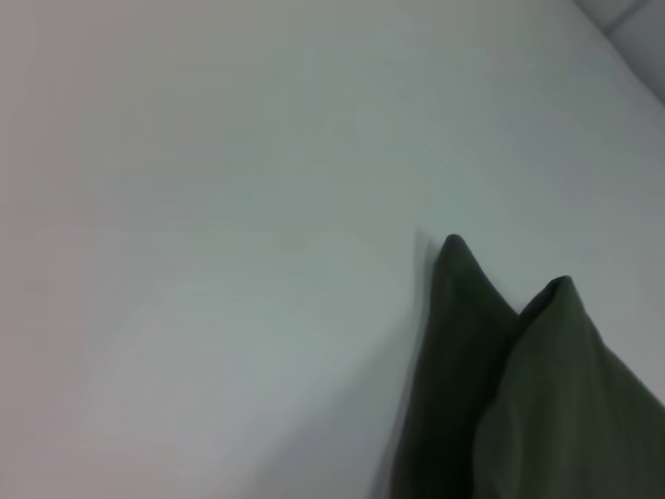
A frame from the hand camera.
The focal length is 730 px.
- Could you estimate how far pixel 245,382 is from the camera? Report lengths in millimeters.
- Somewhere near 219 mm.
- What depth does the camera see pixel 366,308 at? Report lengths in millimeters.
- I'd say 278 mm.
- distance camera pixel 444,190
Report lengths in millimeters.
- Roughly 376 mm from the viewpoint.
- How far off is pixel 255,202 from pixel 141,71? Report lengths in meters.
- That's roughly 0.063 m.
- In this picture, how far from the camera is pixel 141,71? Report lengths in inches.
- Depth: 10.6 in.
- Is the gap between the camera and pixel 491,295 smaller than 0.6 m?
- yes
